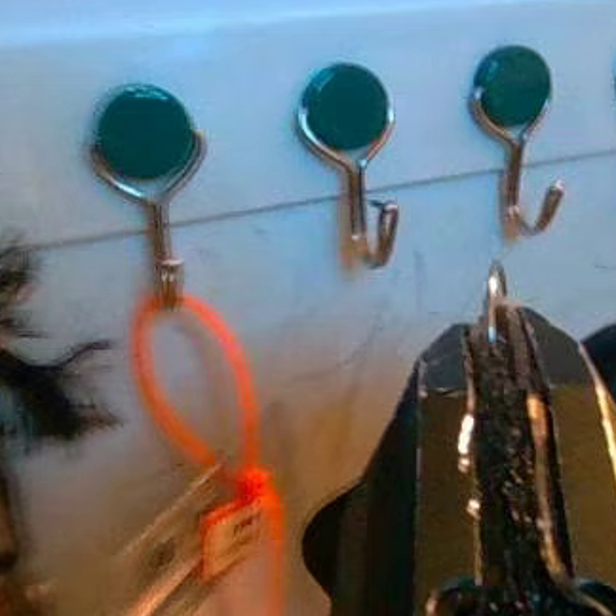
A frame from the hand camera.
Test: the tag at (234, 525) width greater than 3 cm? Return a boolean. false
